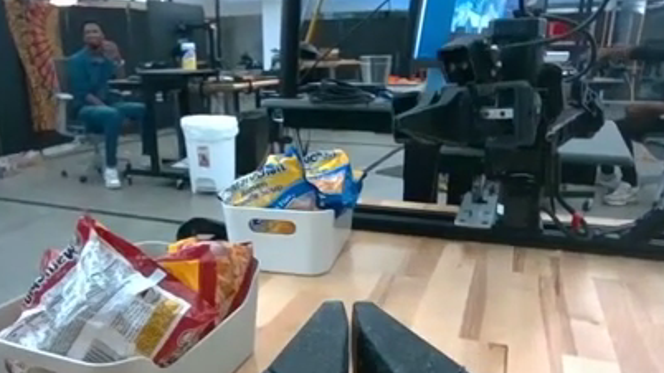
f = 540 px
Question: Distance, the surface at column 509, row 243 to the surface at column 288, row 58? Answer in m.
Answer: Approximately 0.782 meters.

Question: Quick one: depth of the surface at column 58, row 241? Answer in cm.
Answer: Approximately 323.5 centimeters.

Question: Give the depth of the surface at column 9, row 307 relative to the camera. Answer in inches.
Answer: Approximately 14.3 inches.

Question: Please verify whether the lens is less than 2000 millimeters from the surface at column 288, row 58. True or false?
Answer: True.

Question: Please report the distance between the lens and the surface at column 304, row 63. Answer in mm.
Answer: Approximately 1368 millimeters.

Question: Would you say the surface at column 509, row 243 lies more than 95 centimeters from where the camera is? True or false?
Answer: False.

